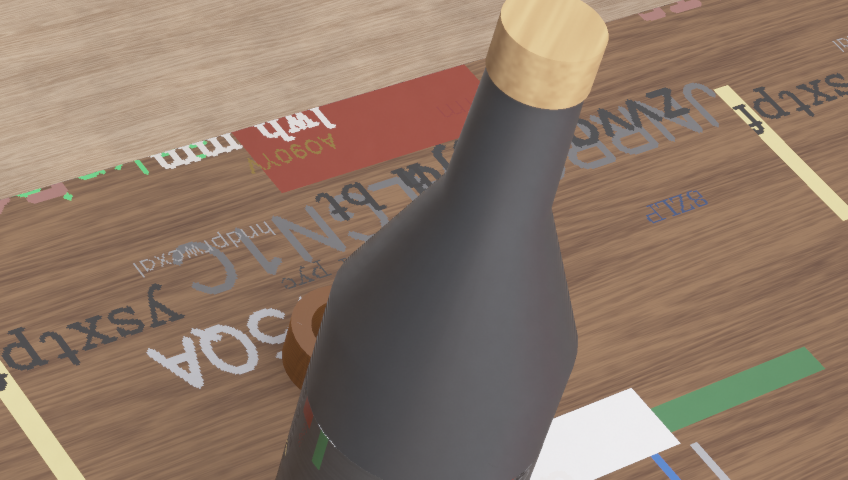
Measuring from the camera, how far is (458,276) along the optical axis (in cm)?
74.4

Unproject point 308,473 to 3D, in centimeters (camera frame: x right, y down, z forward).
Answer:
(-3.5, 7.1, 80.4)

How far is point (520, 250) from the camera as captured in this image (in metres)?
0.74

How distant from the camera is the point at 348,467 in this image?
30.95 inches

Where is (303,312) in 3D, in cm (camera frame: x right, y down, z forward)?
(-4.6, 2.8, 101.1)

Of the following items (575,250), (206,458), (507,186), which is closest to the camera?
(507,186)

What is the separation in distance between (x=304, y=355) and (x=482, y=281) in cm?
26.3

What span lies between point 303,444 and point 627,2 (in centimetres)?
179.8

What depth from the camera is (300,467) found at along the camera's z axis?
2.651 ft

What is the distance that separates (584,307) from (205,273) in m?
0.16

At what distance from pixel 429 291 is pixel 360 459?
0.06m

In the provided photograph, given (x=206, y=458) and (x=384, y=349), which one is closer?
(x=384, y=349)

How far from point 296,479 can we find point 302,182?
0.974 feet

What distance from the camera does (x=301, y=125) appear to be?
3.667ft

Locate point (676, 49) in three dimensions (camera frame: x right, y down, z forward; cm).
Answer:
(11.6, -8.8, 121.6)

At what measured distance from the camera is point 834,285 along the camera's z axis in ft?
3.68

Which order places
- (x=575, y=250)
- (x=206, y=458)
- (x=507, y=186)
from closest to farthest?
(x=507, y=186)
(x=206, y=458)
(x=575, y=250)

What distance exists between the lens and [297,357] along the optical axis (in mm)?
1002

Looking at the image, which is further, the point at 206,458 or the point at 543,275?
the point at 206,458

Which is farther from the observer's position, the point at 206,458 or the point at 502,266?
the point at 206,458

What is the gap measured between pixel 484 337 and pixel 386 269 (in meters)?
0.04

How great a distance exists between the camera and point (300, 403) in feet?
2.65

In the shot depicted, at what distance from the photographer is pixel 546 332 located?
0.76 m
